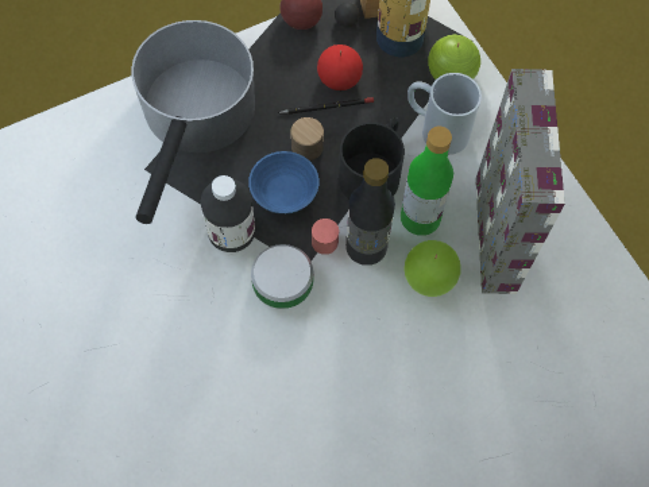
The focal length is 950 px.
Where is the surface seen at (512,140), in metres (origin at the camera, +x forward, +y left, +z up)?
(1.143, -0.227, 0.125)

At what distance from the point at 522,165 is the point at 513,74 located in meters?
0.125

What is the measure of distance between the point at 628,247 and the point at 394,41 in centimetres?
111.7

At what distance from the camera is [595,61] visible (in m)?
2.545

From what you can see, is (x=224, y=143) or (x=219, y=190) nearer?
(x=219, y=190)

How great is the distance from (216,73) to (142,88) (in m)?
0.118

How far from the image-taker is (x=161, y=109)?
1.451m

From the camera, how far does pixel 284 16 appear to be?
1.485 meters

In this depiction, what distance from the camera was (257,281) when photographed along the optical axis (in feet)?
4.287

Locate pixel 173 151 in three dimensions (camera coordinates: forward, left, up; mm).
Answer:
(1311, 203, 124)

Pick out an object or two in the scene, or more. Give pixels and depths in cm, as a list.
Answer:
- pen (328,105): 145.5 cm
- cylinder (324,236): 133.0 cm
- can (282,275): 131.0 cm
- bottle (228,213): 126.7 cm

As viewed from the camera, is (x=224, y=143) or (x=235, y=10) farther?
(x=235, y=10)

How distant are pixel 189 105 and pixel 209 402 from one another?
1.496 ft

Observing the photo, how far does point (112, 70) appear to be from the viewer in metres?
2.506

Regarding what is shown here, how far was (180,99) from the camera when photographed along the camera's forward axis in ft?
4.786

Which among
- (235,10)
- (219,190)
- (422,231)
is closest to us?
(219,190)

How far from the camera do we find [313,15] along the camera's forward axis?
147.4cm

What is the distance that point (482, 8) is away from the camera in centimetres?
261.0
